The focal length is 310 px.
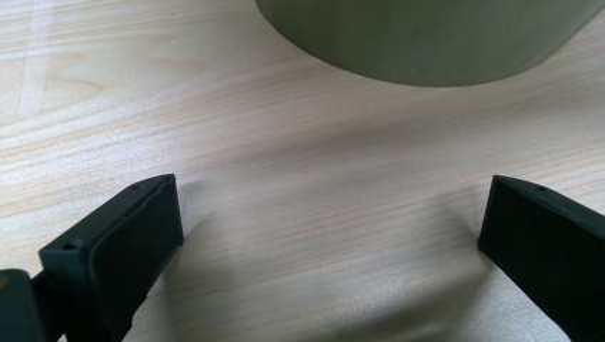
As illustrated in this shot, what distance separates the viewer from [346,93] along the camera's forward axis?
0.13 metres

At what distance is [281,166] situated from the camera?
11.4cm

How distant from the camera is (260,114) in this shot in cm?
12.7

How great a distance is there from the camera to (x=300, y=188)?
0.363 feet

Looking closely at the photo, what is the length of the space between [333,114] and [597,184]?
10.2cm

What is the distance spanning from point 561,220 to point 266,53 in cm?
12.4

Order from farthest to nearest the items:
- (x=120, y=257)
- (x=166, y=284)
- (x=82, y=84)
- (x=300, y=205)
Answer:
(x=82, y=84) > (x=300, y=205) > (x=166, y=284) > (x=120, y=257)

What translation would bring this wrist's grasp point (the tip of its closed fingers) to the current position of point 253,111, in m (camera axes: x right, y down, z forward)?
(-0.030, -0.032, 0.014)

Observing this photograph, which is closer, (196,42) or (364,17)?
(364,17)

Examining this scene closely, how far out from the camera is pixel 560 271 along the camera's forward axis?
0.07m

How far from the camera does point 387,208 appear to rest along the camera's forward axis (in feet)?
0.35

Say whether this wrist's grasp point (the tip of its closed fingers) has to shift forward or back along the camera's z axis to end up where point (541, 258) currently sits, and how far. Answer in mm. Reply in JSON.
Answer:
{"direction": "back", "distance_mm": 42}

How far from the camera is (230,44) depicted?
5.70 inches

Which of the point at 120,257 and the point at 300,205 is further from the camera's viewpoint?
the point at 300,205

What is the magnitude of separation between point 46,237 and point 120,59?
0.268 ft

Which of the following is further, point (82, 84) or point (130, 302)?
point (82, 84)

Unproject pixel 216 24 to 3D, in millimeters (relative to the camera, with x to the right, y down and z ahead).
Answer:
(-42, -71, 150)

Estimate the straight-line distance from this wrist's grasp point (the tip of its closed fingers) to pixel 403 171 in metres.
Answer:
0.03

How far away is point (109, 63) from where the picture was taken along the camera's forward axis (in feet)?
0.46

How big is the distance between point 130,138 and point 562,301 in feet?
0.47

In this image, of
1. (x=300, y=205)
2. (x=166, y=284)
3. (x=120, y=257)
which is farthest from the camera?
(x=300, y=205)

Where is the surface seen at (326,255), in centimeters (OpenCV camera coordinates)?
(0.8, 2.8, 10.3)

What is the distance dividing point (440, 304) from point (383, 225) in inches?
1.17

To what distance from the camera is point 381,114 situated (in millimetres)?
126

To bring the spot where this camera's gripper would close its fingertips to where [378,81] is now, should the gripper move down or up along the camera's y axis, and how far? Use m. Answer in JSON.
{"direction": "up", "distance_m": 0.047}

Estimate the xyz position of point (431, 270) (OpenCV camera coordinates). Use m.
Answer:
(0.043, 0.033, 0.102)

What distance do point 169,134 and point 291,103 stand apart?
5.0cm
